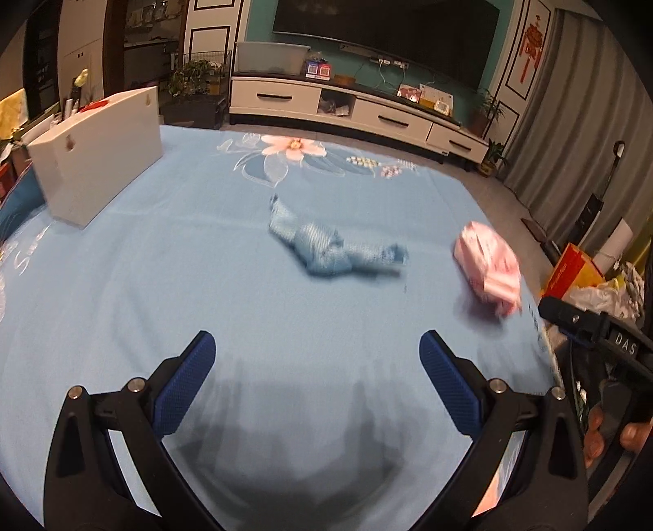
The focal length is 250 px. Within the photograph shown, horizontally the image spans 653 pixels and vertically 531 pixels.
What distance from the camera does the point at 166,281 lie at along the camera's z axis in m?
0.18

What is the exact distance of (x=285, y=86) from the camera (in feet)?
4.32

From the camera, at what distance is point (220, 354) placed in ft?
0.51

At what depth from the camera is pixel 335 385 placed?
6.12 inches

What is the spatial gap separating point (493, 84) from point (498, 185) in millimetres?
995

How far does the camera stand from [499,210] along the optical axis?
1466mm

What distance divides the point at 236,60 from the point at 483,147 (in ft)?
6.60

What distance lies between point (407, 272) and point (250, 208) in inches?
6.96

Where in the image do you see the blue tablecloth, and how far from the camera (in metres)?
(171, 293), 0.176 metres

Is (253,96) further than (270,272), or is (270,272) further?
(253,96)

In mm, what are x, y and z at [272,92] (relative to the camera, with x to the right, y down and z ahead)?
(-282, -1103, 1339)

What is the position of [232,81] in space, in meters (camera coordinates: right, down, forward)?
(-0.548, -1.181, 1.259)

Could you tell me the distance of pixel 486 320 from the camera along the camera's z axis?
215 millimetres

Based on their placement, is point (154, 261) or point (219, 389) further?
point (154, 261)

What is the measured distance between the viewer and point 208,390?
13.6 cm

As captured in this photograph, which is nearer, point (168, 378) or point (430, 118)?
point (168, 378)

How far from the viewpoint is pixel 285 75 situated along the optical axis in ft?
4.25

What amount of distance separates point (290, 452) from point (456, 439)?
0.12m
